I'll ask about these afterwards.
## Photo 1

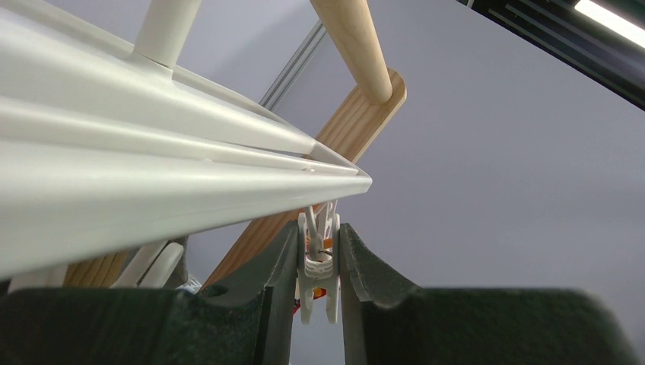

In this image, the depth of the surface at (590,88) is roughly 28 in.
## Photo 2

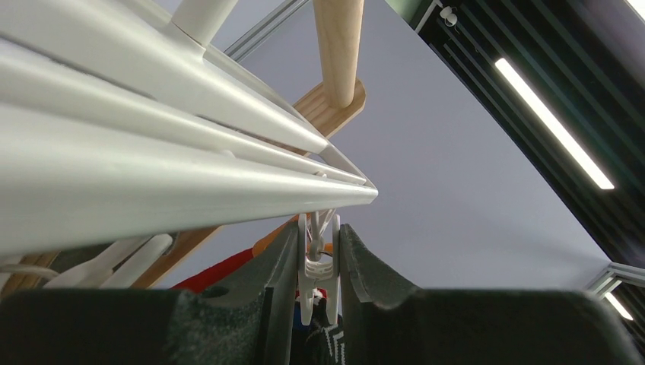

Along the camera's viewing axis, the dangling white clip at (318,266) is 5 in out.
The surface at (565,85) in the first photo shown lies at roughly 28 in from the camera.
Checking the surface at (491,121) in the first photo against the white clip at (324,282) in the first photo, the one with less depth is the white clip at (324,282) in the first photo.
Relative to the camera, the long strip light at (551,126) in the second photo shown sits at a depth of 98 in.
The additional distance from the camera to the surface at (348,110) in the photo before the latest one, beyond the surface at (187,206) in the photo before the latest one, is 10 in.
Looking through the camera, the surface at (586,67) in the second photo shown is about 84 in away.
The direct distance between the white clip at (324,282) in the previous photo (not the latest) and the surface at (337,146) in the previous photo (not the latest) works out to 8 in.
